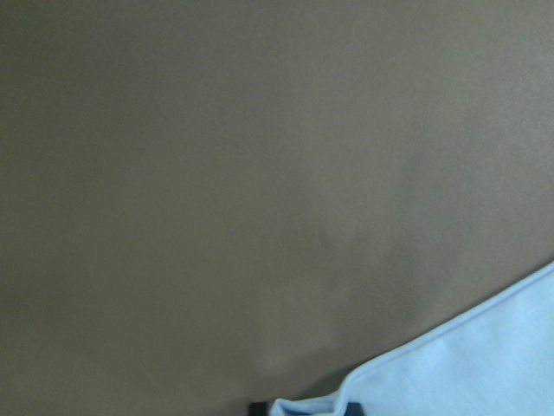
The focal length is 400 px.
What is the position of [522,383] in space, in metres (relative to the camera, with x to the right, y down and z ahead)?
(0.102, 0.072, 0.166)

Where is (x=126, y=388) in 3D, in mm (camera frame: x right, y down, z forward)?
(-59, 70, 158)

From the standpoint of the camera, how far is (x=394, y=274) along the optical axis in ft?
0.540

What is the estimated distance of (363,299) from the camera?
164 mm

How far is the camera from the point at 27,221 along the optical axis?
158 millimetres

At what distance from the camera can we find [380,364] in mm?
164

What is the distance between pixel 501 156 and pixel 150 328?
0.524ft

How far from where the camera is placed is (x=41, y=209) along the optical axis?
0.520 ft

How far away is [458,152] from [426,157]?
0.014 metres

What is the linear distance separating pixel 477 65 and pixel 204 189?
0.124m

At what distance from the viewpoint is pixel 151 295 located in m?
0.159

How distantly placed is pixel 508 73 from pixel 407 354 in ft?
0.409

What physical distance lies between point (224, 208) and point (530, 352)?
0.459 feet

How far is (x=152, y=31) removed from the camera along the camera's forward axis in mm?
161

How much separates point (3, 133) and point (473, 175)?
0.190 meters

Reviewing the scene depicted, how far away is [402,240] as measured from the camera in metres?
0.165

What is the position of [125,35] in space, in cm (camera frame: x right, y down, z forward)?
(-6.1, -7.0, 16.1)

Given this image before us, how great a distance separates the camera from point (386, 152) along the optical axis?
0.543 ft
